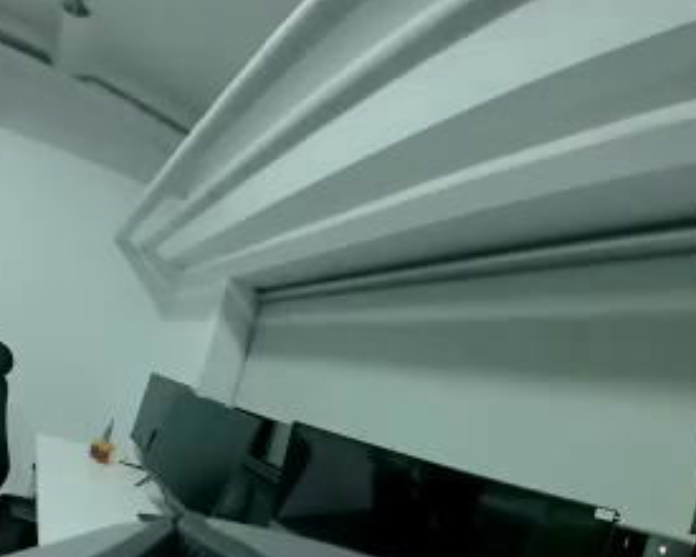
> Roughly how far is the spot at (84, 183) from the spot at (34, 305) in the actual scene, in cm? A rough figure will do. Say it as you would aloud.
eighty-eight centimetres
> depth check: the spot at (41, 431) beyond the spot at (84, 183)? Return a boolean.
false
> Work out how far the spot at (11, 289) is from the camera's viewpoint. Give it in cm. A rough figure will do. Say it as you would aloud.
one hundred sixty centimetres
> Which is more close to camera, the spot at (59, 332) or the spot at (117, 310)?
the spot at (59, 332)
